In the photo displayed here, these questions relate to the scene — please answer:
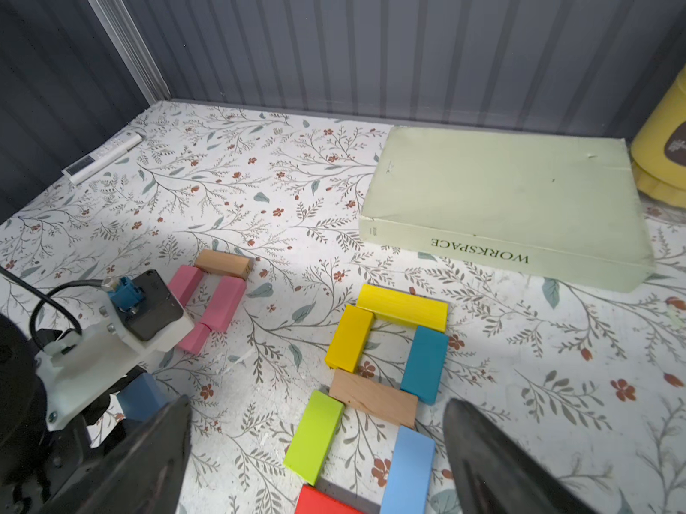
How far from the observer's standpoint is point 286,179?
0.46 metres

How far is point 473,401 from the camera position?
0.26 meters

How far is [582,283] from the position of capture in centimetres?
31.1

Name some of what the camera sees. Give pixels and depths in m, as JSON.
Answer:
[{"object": "book", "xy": [501, 200], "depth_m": 0.336}]

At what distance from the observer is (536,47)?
41.2cm

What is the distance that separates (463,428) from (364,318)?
0.678ft

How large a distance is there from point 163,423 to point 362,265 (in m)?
0.29

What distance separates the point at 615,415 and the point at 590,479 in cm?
5.4

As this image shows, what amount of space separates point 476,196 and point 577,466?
0.786 ft

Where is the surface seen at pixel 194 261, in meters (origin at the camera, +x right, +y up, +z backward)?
(-0.197, -0.006, -0.365)

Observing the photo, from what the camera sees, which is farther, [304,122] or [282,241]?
[304,122]

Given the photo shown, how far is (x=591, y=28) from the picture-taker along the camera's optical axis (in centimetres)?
37.6

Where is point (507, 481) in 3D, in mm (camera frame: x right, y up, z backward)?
(40, -51, -75)

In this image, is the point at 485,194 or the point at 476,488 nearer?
the point at 476,488

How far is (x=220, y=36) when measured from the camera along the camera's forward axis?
1.900 ft

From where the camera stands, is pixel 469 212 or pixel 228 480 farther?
pixel 469 212

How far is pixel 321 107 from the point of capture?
1.991 feet

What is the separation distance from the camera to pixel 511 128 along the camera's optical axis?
1.657 ft
